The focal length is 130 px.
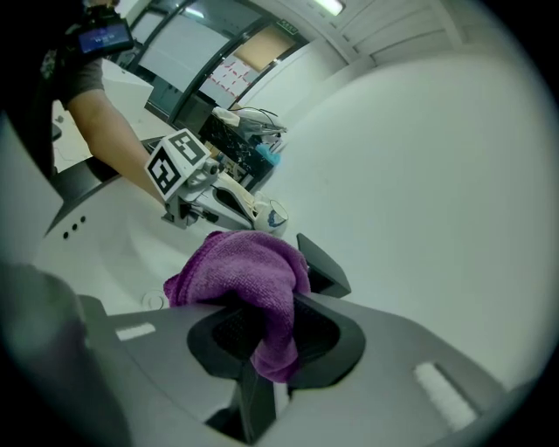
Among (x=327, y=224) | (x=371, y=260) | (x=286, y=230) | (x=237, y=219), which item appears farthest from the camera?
(x=286, y=230)

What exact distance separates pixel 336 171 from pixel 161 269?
1.810 feet

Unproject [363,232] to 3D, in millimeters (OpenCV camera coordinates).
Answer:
(147, 16, 209)

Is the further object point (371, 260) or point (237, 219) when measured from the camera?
point (237, 219)

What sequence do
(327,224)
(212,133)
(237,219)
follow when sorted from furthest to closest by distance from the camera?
(212,133) > (327,224) > (237,219)

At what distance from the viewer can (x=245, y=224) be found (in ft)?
0.748

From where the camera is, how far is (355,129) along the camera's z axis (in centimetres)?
41.2

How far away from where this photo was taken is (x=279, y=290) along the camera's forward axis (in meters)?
0.081

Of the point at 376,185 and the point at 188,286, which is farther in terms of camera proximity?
the point at 376,185

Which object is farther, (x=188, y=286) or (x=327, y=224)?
(x=327, y=224)

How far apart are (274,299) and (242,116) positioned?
3.928 ft

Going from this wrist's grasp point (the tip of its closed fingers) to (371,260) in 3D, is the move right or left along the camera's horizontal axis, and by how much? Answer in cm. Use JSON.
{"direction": "right", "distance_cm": 14.7}

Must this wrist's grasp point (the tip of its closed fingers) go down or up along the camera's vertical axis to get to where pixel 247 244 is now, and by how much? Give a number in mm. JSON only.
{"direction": "up", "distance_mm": 37}

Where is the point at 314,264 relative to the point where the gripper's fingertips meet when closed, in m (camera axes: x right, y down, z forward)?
(0.038, -0.016, 0.007)

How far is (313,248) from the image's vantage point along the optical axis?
0.441 feet

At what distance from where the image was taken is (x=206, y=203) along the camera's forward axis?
18.5 centimetres

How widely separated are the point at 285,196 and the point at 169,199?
0.407 metres

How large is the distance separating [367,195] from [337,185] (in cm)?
10.1

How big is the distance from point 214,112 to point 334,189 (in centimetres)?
80.9

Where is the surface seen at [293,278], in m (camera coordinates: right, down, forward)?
(0.010, 0.042, 0.096)

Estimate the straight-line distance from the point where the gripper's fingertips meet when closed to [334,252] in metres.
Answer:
0.166

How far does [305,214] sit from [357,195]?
0.480 ft

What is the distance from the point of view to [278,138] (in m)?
1.078

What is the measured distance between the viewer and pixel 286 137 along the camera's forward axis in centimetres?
123.0

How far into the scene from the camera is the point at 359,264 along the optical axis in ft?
0.611

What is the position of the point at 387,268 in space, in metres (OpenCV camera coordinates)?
(0.151, 0.064, 0.151)

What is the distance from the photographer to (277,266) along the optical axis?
0.307 ft
